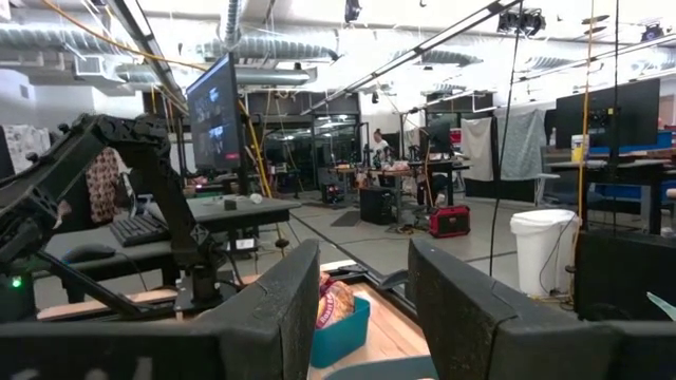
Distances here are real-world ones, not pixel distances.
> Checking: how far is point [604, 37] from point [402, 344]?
5.99 m
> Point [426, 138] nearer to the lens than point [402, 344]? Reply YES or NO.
NO
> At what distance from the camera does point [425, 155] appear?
4.63 m
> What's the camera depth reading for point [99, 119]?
0.48 m
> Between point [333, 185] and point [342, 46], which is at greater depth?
point [333, 185]
